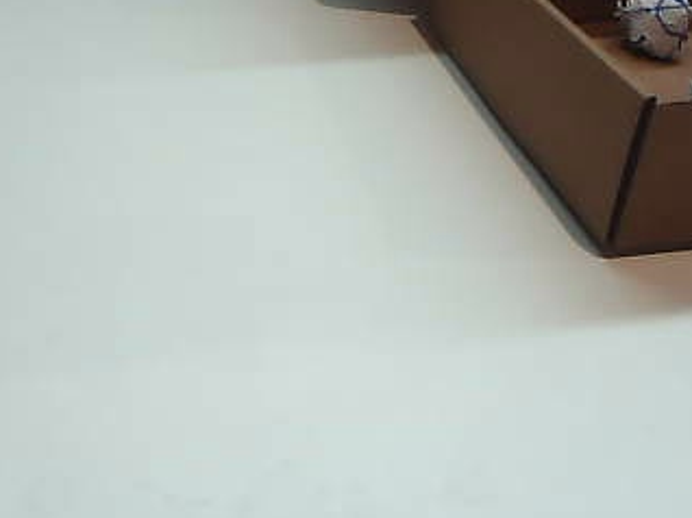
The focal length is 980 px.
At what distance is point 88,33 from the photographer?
0.469m

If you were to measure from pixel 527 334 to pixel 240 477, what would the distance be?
10.9 centimetres

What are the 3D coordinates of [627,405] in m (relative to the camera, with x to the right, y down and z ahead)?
(0.083, 0.043, 0.304)

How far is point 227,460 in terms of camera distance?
0.899 feet

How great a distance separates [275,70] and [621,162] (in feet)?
0.585

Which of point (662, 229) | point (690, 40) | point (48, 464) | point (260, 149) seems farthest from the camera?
point (690, 40)

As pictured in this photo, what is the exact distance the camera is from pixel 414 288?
0.338m

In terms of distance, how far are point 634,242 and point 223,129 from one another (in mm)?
169

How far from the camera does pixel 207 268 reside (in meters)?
0.338

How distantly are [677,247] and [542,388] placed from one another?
0.312 ft

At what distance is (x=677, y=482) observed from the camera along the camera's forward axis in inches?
11.12

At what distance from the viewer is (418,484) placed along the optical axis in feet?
0.898

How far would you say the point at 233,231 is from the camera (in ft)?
1.163

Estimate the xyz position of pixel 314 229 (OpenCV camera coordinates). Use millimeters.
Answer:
(-12, -11, 359)

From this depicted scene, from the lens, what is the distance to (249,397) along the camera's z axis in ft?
0.961

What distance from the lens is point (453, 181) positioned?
39.1cm

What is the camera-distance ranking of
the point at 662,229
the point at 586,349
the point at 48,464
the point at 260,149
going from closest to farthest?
the point at 48,464 → the point at 586,349 → the point at 662,229 → the point at 260,149

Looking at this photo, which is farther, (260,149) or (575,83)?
(260,149)

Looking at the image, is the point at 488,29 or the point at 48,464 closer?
the point at 48,464

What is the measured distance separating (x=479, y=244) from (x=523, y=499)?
0.365 ft

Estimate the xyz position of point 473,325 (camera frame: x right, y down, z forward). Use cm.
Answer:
(4.1, 2.1, 32.5)

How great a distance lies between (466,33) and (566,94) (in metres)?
0.097

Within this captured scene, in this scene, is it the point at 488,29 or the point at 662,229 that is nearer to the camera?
the point at 662,229
